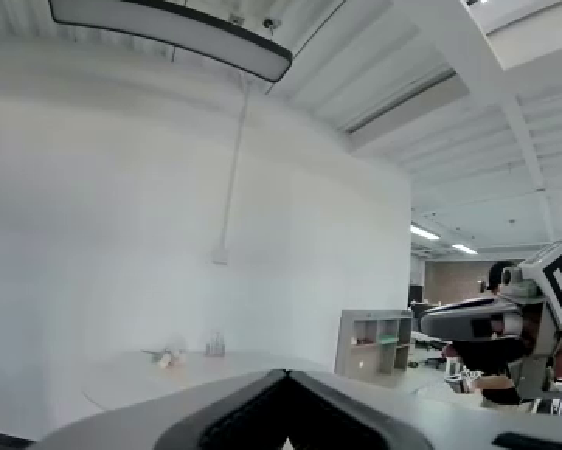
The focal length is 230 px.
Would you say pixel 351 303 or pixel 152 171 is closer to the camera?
pixel 152 171

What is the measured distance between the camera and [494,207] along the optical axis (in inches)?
113.30

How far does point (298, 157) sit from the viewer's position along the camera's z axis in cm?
183.3

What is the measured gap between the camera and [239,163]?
1.582 m

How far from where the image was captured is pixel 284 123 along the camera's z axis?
1.832 m

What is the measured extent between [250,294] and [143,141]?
116.1cm

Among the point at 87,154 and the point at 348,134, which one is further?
the point at 348,134

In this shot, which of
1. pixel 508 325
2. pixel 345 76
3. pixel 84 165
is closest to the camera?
pixel 508 325

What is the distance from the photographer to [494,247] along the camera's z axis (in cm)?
381.9

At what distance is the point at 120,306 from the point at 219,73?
1.719 meters

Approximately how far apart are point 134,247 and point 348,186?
1.713 metres

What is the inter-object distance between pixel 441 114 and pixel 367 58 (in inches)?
25.37

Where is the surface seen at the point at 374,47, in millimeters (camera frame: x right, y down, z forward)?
(565, -1136, 1241)

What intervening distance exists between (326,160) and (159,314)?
5.575ft

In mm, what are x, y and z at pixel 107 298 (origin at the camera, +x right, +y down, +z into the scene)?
(-943, 373, 1071)

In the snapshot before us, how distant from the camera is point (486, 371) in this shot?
0.588 feet

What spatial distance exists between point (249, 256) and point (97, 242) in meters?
0.896

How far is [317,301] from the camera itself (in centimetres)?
167.1

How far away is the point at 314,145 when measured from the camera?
193.5cm

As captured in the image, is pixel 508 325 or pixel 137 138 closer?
pixel 508 325

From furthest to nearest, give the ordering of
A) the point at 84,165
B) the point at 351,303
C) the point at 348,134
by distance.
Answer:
1. the point at 348,134
2. the point at 351,303
3. the point at 84,165

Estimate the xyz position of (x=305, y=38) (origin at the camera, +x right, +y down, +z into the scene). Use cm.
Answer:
(13.1, -116.4, 126.1)

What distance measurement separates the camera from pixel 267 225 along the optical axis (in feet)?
5.235
